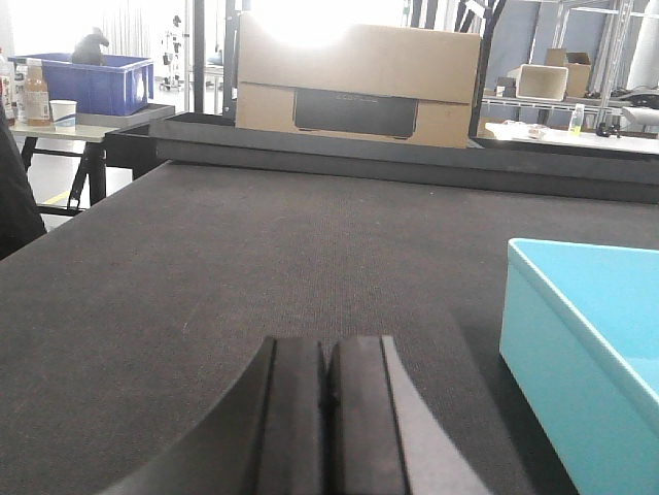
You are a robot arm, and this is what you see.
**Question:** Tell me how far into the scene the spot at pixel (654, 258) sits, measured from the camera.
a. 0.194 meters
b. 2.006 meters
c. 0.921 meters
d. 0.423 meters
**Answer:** d

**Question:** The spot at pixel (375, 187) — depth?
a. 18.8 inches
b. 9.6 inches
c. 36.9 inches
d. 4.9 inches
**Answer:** c

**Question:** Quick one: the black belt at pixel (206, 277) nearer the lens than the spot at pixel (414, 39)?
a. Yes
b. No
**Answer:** a

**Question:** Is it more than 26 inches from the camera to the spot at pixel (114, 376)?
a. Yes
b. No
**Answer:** b

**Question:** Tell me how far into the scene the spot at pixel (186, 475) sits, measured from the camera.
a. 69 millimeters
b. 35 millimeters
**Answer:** a

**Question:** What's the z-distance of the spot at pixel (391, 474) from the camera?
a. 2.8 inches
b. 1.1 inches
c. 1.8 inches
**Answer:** a

